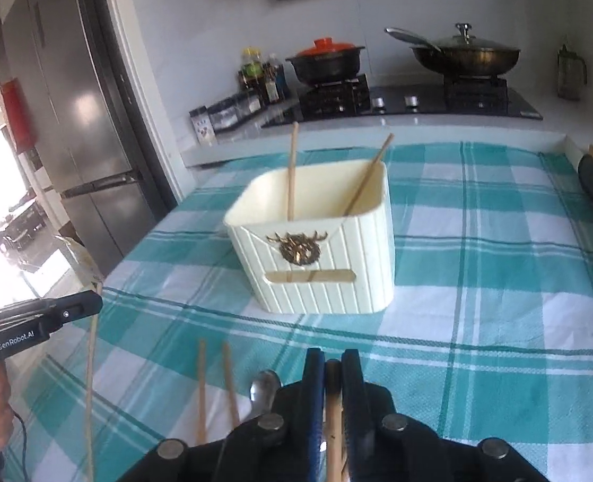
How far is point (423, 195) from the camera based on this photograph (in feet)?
1.635

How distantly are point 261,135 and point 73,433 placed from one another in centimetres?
77.3

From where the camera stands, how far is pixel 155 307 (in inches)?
17.54

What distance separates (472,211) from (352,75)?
66.4cm

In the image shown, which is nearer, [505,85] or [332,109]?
[505,85]

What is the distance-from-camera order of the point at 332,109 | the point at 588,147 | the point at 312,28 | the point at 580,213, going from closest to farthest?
the point at 580,213
the point at 588,147
the point at 332,109
the point at 312,28

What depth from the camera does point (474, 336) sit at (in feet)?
0.895

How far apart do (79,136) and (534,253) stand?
1.391 metres

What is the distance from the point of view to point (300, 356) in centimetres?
31.6

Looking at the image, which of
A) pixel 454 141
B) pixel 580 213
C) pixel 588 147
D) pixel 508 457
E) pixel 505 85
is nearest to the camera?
pixel 508 457

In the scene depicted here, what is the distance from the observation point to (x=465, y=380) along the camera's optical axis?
0.240m

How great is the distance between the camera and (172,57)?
2.792ft

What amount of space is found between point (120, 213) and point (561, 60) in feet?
5.555

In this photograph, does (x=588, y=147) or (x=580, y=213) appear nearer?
(x=580, y=213)

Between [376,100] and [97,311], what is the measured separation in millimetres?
763

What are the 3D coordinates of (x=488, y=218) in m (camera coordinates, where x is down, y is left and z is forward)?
(-0.038, -0.274, 0.411)

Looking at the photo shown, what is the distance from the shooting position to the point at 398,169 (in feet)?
1.959

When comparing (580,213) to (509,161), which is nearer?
(580,213)

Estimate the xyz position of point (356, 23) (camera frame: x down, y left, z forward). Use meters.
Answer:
(-0.819, -0.197, 1.005)

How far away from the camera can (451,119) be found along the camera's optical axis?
0.637 meters

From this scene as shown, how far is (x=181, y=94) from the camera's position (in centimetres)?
91.0

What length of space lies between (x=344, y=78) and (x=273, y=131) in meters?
0.289

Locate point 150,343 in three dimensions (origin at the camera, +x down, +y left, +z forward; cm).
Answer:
(13.0, 19.6, 38.7)
